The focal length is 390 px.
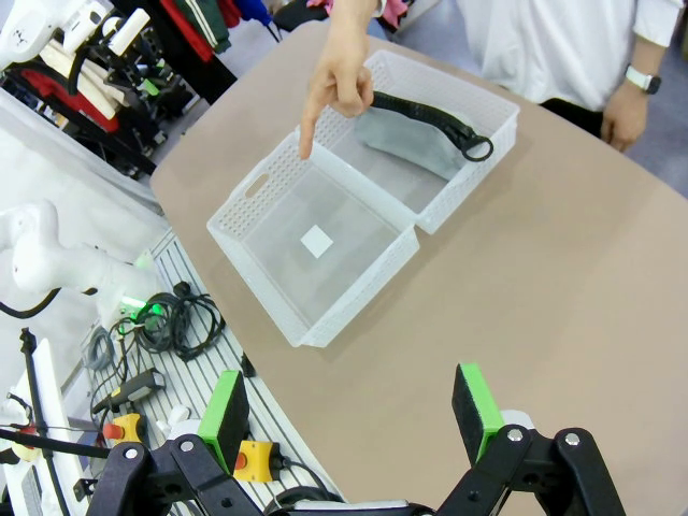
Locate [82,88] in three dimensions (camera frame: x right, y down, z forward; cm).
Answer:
(-122.5, -82.7, 140.2)

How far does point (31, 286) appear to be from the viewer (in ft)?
2.03

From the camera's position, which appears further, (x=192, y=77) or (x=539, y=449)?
(x=192, y=77)

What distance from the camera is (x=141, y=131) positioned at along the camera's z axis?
103.77 inches

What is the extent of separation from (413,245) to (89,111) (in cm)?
186.6

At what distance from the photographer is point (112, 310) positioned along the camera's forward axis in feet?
2.77

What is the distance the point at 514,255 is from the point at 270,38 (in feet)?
8.70

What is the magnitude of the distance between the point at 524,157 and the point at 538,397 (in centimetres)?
32.7

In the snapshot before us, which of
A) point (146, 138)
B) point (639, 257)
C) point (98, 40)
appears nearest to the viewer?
point (639, 257)

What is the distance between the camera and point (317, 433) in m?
0.49

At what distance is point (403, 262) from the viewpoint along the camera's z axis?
1.694 ft

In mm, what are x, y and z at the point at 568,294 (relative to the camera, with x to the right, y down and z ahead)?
(269, 34, 417)

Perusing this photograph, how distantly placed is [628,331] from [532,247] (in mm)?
163

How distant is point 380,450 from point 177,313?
0.59 metres

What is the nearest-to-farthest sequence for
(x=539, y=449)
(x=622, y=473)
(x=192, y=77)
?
1. (x=539, y=449)
2. (x=622, y=473)
3. (x=192, y=77)

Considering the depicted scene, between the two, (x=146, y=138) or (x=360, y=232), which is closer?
(x=360, y=232)

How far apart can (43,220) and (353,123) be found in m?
0.67

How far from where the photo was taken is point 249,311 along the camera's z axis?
1.995 ft

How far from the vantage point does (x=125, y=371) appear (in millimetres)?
855

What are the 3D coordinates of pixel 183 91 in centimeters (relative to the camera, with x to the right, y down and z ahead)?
(-139.8, -150.8, 297.1)

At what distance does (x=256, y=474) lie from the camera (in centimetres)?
57.9

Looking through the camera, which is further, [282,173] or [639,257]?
[282,173]

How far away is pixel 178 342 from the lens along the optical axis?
828 millimetres
